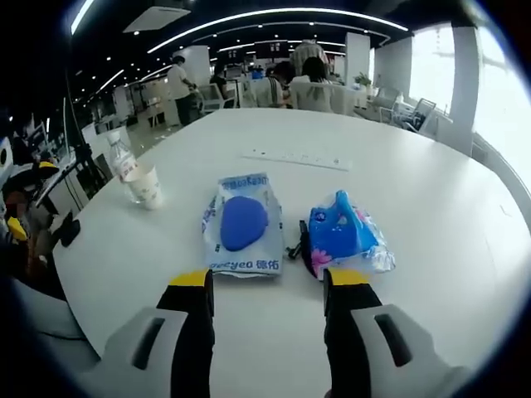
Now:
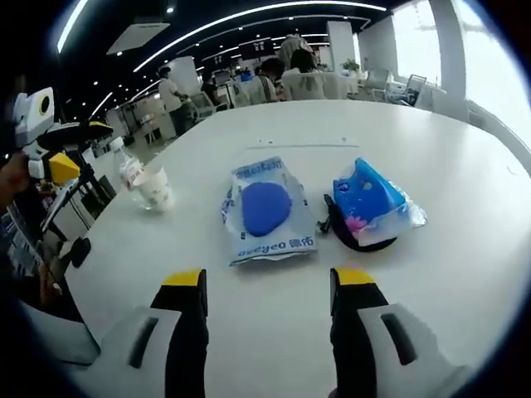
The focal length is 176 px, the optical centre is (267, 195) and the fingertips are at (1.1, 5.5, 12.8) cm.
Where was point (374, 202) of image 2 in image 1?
[343, 240]
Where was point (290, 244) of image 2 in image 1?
[257, 264]
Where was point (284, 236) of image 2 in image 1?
[254, 255]
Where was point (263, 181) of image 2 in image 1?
[246, 195]
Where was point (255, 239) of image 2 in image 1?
[227, 253]
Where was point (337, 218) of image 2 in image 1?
[306, 247]
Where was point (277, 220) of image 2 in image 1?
[251, 238]
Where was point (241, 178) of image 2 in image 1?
[227, 189]
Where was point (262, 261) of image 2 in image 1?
[228, 277]
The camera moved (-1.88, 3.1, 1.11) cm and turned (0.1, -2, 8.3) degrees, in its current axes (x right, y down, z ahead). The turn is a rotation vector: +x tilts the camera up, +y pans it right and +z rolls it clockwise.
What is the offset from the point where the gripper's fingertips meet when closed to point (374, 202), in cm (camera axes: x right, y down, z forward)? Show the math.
Same point in image 1: (343, 240)
Lens distortion: too large to triangulate
Depth ≈ 17.3 cm
Right of the camera ≈ 12.1 cm
Down from the camera ≈ 0.8 cm
From the fingertips = (right, down, depth) - fingertips = (12.1, 0.8, 17.3) - (1.1, 5.5, 12.8) = (11.0, -4.7, 4.5) cm
Between the fingers? no
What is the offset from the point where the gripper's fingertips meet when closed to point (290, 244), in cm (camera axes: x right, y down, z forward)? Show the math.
Same point in image 1: (257, 264)
Lens distortion: too large to triangulate
Depth ≈ 19.1 cm
Right of the camera = (x - centre x) * depth / focal length = (290 - 267) * 19.1 / 176 = 2.5 cm
Down from the camera = (y - centre y) * depth / focal length = (244 - 195) * 19.1 / 176 = 5.3 cm
From the fingertips = (right, down, depth) - fingertips = (2.5, 5.3, 19.1) - (1.1, 5.5, 12.8) = (1.4, -0.2, 6.3) cm
Between the fingers? no
